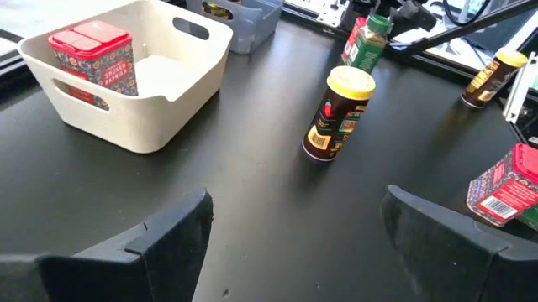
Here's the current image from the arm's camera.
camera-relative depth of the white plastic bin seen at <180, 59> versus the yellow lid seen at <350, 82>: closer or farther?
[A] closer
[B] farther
B
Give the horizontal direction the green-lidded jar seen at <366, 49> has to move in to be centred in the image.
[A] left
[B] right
A
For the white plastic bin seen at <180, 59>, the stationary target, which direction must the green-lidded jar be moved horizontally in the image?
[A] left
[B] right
A
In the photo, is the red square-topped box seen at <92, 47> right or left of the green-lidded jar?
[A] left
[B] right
A
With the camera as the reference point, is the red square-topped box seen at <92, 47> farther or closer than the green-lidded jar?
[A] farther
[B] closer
B
